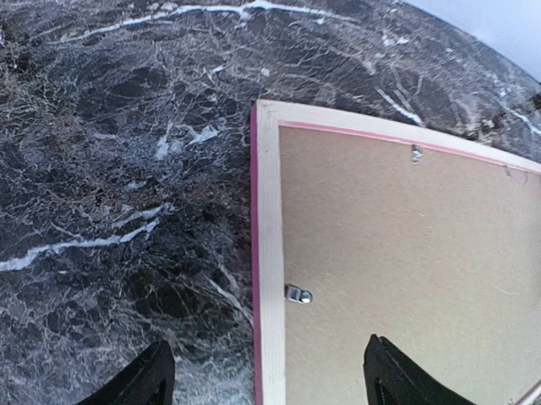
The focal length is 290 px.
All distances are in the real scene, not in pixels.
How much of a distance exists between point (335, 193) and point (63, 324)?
0.646 feet

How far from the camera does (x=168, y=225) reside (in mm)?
169

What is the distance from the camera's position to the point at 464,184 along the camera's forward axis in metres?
0.227

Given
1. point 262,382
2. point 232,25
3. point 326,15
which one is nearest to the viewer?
point 262,382

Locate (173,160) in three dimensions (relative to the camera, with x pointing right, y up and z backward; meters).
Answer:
(-0.057, 0.027, -0.178)

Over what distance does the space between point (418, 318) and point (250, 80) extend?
0.220m

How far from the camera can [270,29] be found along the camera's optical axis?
0.219 meters

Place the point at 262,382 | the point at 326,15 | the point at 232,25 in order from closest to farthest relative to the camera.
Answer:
1. the point at 262,382
2. the point at 232,25
3. the point at 326,15

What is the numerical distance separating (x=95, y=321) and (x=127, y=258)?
4.6 centimetres

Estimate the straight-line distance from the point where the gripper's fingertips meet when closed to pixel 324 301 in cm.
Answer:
8.8

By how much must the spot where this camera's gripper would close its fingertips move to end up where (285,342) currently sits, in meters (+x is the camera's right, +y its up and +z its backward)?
(0.011, -0.031, -0.069)

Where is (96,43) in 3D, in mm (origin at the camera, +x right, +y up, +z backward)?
(-132, 127, -179)

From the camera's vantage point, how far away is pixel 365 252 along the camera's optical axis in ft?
0.611

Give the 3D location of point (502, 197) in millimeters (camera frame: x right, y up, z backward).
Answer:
(264, 6, -245)

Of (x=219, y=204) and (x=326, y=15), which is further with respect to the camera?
(x=326, y=15)

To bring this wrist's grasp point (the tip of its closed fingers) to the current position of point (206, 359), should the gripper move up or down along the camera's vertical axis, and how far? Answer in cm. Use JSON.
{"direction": "down", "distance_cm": 4.1}

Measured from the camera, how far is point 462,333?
196 mm

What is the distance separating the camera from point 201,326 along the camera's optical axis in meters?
0.162

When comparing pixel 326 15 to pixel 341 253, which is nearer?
pixel 341 253

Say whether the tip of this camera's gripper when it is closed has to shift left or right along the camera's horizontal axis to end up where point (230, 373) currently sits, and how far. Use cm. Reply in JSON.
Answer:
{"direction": "left", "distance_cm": 2.3}

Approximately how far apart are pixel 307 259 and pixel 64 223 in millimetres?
155

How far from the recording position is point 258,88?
203mm

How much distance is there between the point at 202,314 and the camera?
0.163 m

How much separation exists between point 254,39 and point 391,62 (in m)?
0.142

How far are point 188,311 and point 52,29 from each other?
254mm

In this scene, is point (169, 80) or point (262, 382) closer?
point (262, 382)

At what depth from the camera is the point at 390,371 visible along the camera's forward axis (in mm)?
70
